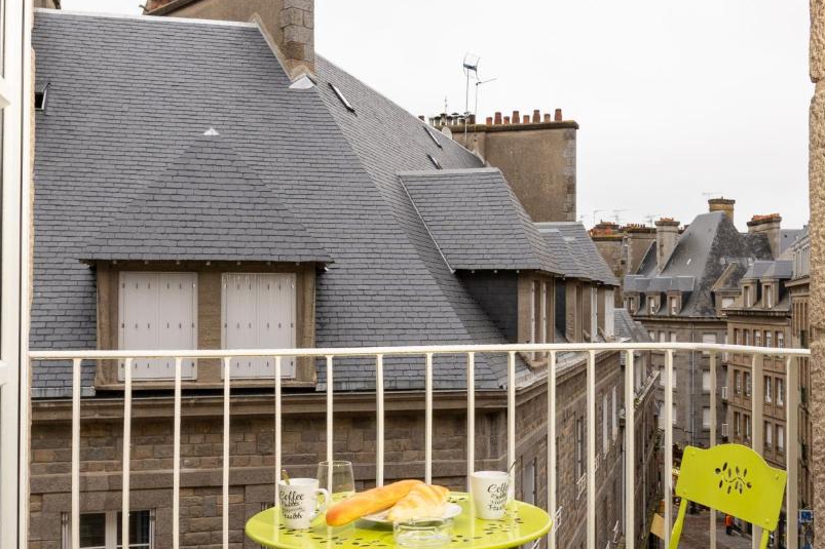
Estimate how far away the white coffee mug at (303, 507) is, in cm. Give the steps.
Opposite edges: (303, 477), (303, 530)
Actual span ≈ 14.7 cm
Span in pixels = 530 - 477 = 53 px
Focal length ≈ 880 px
Distance = focal length × actual span / span in pixels = 880 × 14.7 / 53 = 244.1 cm
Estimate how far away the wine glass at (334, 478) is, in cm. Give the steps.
Opposite edges: (336, 460), (336, 501)
Actual span ≈ 12.8 cm
Span in pixels = 501 - 460 = 41 px
Distance = focal length × actual span / span in pixels = 880 × 12.8 / 41 = 274.7 cm
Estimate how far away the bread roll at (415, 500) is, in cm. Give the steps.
Opposite edges: (389, 510), (448, 504)
Actual span ≈ 16.1 cm
Span in pixels = √((448 - 389)² + (510 - 504)²) = 59 px
Distance = focal length × actual span / span in pixels = 880 × 16.1 / 59 = 240.1 cm
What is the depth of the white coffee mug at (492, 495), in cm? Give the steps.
Opposite edges: (490, 470), (490, 520)
Actual span ≈ 14.8 cm
Span in pixels = 520 - 470 = 50 px
Distance = focal length × actual span / span in pixels = 880 × 14.8 / 50 = 260.5 cm
